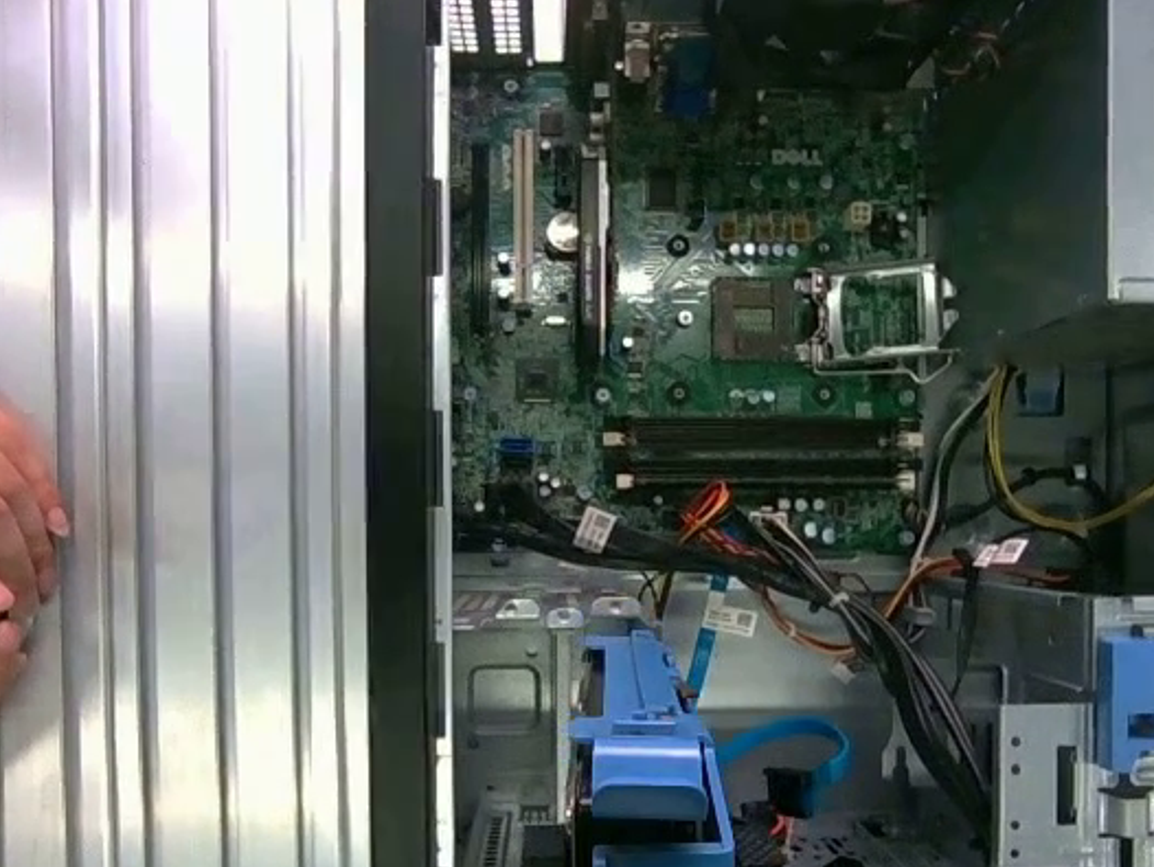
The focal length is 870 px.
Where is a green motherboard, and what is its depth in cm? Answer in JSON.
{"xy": [692, 385], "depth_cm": 44.1}
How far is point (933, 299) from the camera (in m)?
0.42
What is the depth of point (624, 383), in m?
0.44
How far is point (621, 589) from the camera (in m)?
0.41
